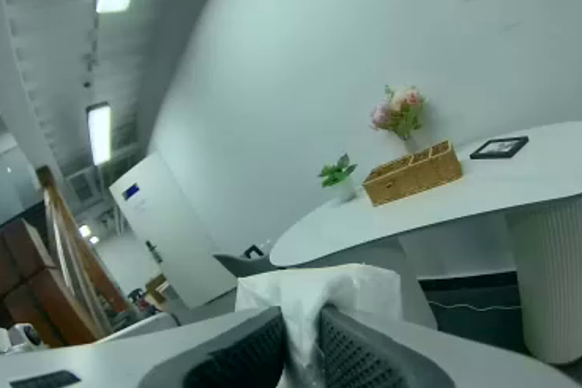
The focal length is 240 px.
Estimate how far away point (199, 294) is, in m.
3.067
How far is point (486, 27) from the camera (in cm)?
63.3
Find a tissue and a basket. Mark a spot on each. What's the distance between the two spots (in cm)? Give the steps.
Tissue: pixel (306, 338), depth ≈ 9.7 cm
Basket: pixel (412, 172), depth ≈ 72.1 cm
Offset in the image plane ≈ 37.3 cm
Depth offset = 72.1 - 9.7 = 62.4 cm
Distance = sqrt(offset in the image plane^2 + depth offset^2) = sqrt(37.3^2 + 62.4^2) = 72.7 cm
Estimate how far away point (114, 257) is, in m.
3.424
